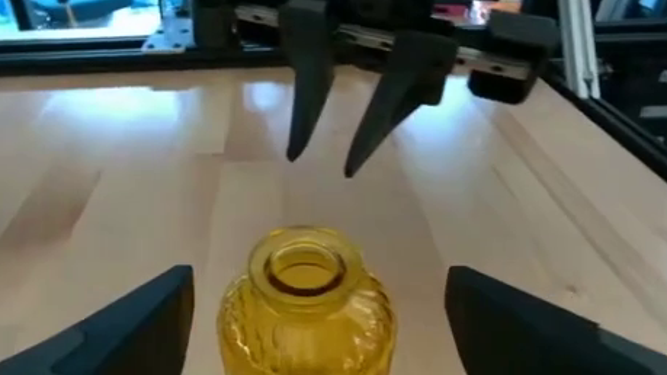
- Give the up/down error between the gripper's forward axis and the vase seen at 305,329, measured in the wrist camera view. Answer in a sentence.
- It's 1.7 cm down.
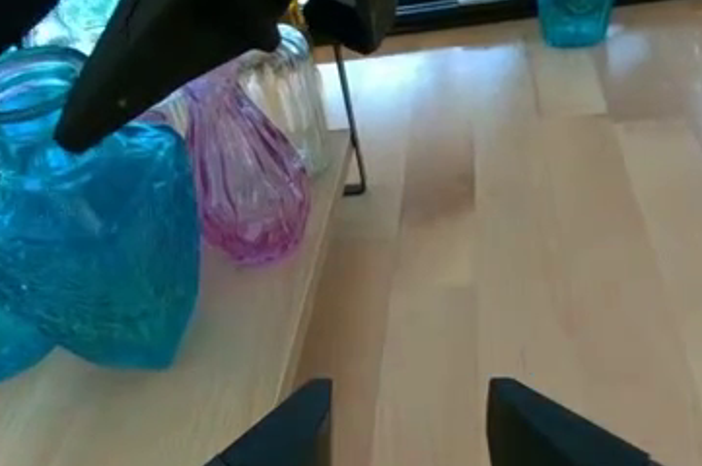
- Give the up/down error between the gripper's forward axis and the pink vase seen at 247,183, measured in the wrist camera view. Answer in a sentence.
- It's 0.5 cm up.
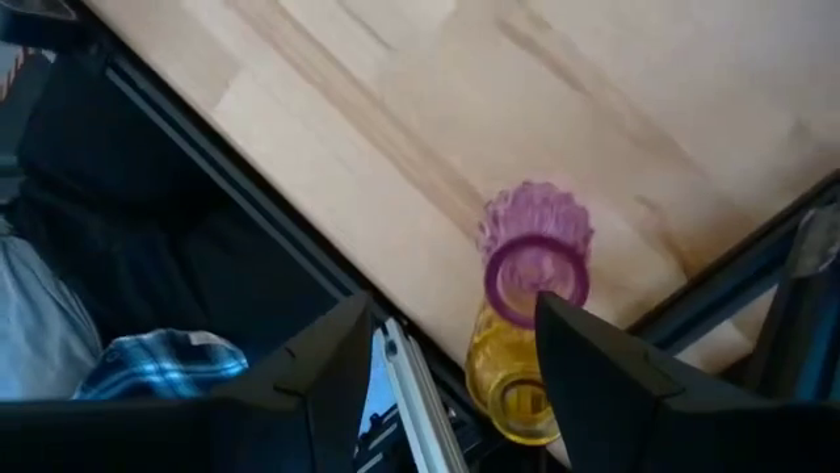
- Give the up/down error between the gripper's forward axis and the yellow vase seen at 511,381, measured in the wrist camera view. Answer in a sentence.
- It's 7.0 cm down.
